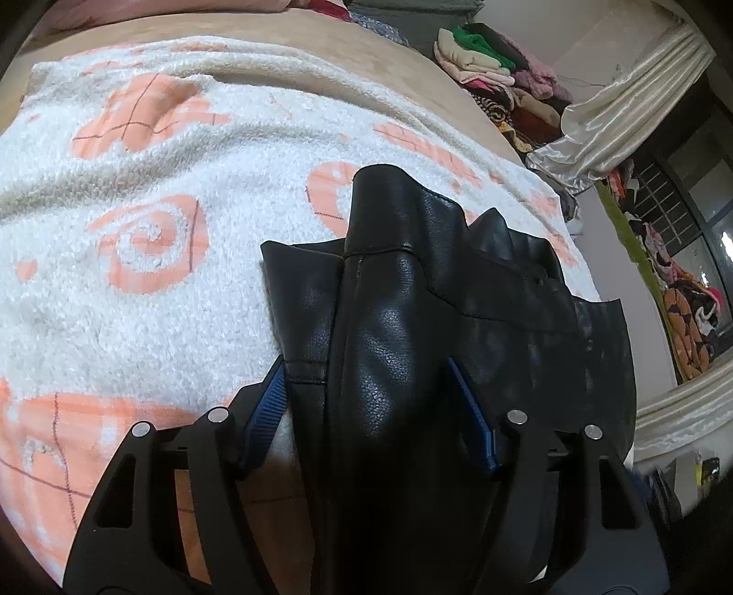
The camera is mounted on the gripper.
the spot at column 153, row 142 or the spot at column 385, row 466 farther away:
The spot at column 153, row 142.
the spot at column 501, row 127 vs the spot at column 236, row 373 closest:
The spot at column 236, row 373.
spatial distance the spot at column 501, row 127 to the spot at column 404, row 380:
160.2cm.
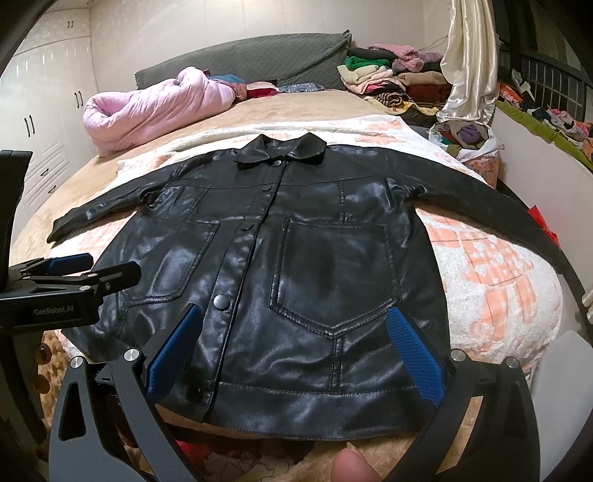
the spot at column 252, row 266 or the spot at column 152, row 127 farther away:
The spot at column 152, row 127.
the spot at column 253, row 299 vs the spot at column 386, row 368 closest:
The spot at column 386, row 368.
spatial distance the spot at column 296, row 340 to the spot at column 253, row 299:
5.6cm.
